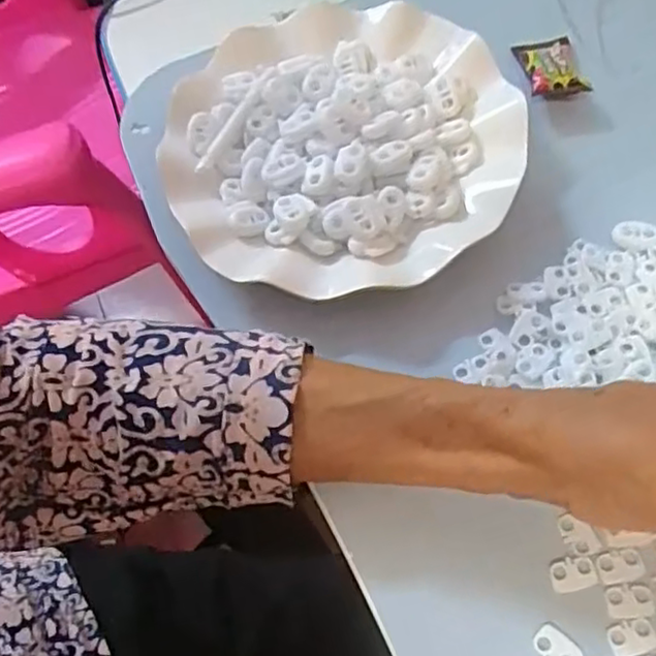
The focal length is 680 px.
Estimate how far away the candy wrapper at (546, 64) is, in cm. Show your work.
Edges: (511, 47), (591, 89)
Actual size ≈ 5.0 cm
Apparent size = sqrt((591 - 511)^2 + (89 - 47)^2) = 90 px
Distance from the camera = focal length * actual size / apparent size = 680 * 5.0 / 90 = 37.8 cm
